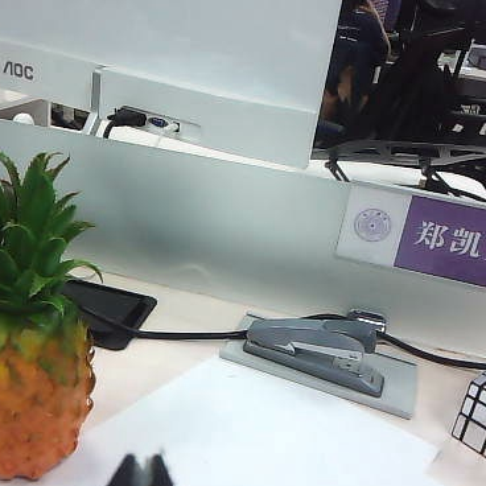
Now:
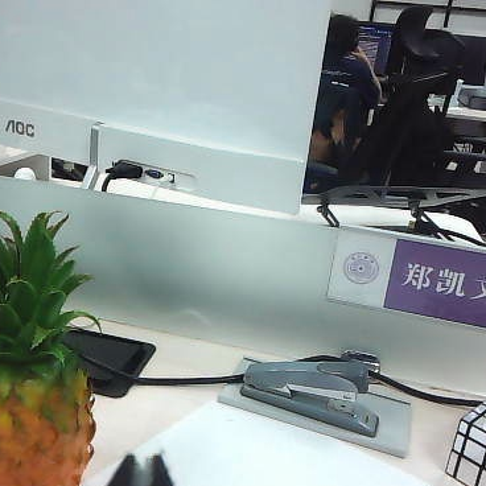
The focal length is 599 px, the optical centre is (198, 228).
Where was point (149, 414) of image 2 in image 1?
[150, 368]
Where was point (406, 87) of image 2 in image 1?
[416, 44]
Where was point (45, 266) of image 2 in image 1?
[44, 211]
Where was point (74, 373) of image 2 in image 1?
[74, 324]
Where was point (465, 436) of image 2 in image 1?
[475, 399]
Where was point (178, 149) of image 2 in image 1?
[185, 97]
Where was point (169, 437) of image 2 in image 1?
[170, 392]
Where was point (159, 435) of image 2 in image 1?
[159, 389]
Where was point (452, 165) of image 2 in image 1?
[458, 127]
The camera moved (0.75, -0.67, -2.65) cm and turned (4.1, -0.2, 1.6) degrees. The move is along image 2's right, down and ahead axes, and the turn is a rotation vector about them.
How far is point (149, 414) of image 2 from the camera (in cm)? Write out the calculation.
In image 1: (150, 368)
Lens distortion: small
Without the rotation = (150, 368) rotated by (-4.1, 0.2, -1.6) degrees = (156, 415)
Shift in x = 156 - 149 = 7 px, too small to triangulate
Depth by eye ≈ 57.2 cm
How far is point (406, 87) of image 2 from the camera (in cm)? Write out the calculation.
In image 1: (416, 44)
Lens distortion: small
Without the rotation = (416, 44) rotated by (-4.1, 0.2, -1.6) degrees = (410, 84)
Shift in x = 410 - 406 = 4 px, too small to triangulate
Depth by eye ≈ 140.7 cm
